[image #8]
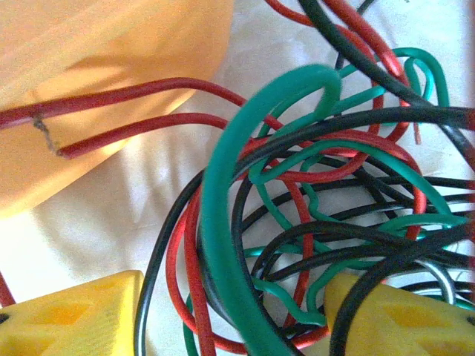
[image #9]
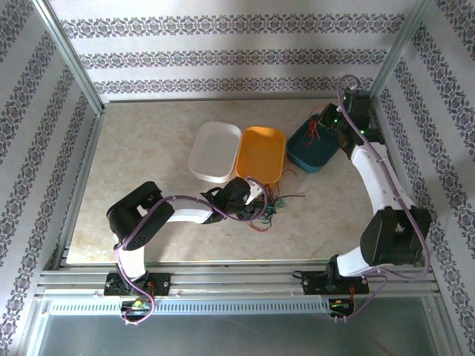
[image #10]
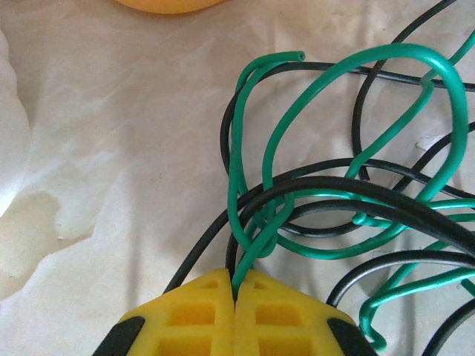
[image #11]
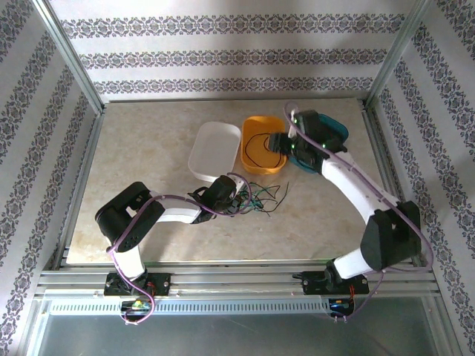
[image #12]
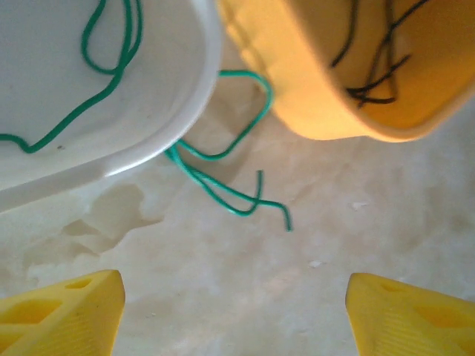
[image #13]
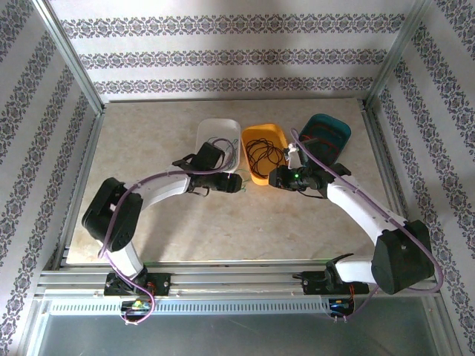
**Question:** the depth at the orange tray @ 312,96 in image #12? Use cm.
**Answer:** 13.2 cm

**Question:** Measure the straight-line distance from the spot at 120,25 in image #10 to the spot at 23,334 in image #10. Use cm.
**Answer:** 12.2 cm

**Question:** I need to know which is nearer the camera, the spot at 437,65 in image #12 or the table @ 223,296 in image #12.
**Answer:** The table @ 223,296 in image #12

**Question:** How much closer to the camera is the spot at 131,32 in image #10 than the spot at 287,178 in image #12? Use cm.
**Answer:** 6.0 cm

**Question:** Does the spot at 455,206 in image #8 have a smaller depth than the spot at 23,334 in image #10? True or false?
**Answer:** False

